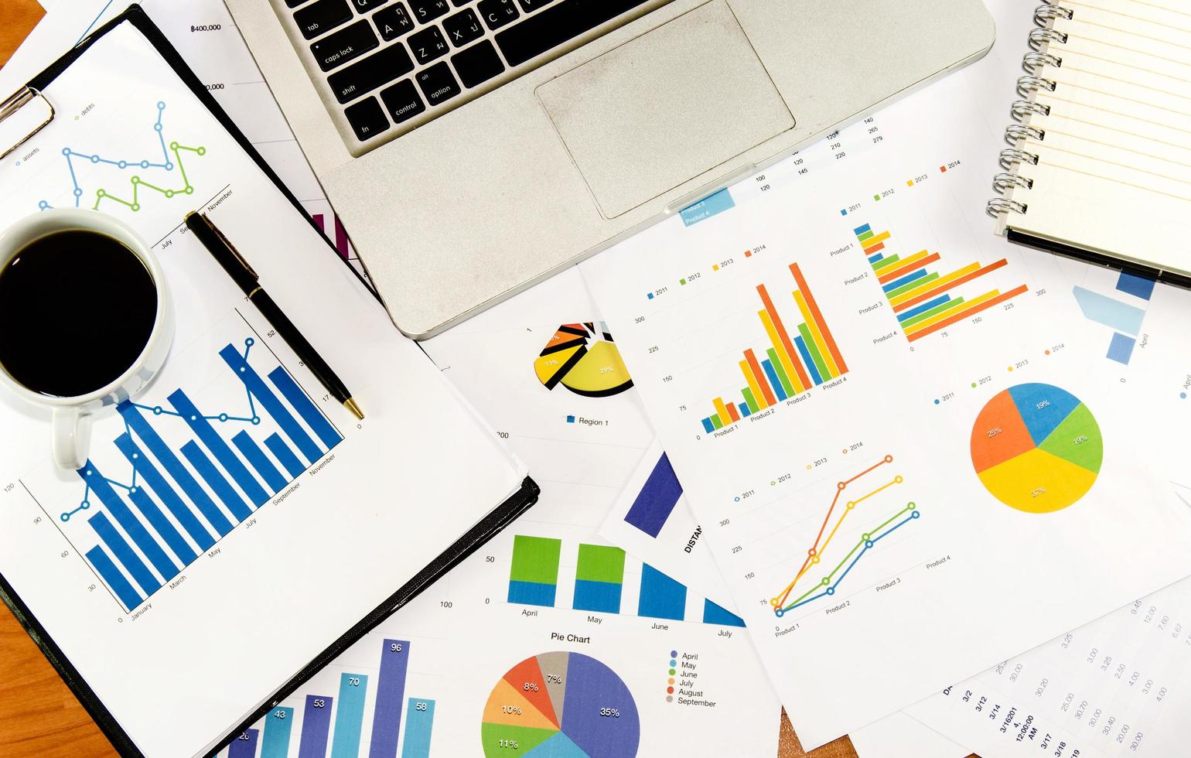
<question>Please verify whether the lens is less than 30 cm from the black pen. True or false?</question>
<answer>false</answer>
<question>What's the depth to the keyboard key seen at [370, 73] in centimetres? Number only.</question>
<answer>49.8</answer>
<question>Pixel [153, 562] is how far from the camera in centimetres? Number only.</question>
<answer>51.1</answer>
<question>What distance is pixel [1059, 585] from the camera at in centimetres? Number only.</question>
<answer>53.2</answer>
